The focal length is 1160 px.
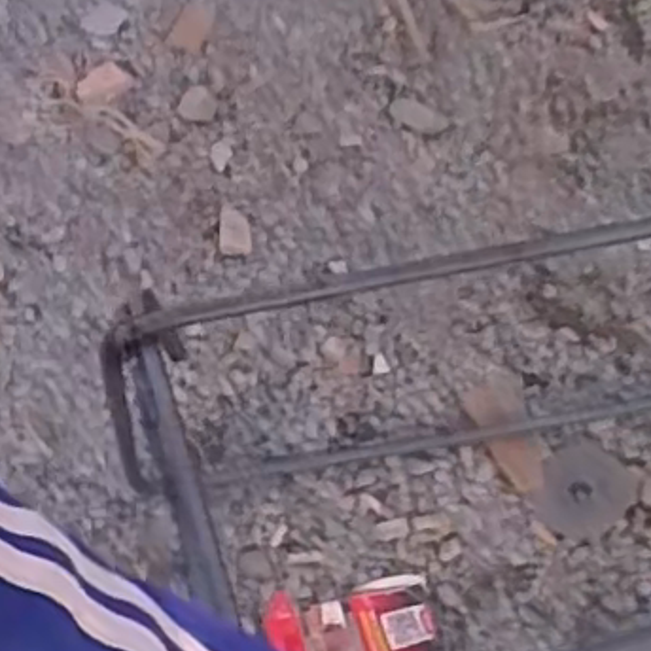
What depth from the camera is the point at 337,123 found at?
944 millimetres

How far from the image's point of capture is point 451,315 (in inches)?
34.70

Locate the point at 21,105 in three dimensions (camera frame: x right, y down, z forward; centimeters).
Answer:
(-24.3, -17.6, 92.6)

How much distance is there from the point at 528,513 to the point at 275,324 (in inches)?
8.94

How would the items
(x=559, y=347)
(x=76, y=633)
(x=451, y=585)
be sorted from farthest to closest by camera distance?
(x=559, y=347) → (x=451, y=585) → (x=76, y=633)

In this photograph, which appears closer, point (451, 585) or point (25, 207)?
point (451, 585)

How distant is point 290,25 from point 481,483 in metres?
0.42

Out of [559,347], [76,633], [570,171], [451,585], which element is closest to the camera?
[76,633]

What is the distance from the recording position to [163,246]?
886mm

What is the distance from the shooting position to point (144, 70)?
94.5 centimetres

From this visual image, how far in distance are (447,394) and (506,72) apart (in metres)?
0.30

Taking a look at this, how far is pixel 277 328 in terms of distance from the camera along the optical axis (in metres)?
0.86

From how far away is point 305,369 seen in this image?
0.83 m

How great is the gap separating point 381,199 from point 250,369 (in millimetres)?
179

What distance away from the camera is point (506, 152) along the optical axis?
3.140 feet

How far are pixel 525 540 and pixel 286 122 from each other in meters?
0.38

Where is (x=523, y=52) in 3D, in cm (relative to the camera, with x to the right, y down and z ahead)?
(16.4, -22.7, 99.6)

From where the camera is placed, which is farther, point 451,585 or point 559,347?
point 559,347

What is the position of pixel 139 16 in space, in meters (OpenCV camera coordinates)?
(-0.155, -0.256, 0.973)

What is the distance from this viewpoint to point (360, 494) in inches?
31.32

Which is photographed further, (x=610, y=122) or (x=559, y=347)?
(x=610, y=122)

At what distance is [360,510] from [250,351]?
145 mm

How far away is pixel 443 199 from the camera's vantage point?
924mm
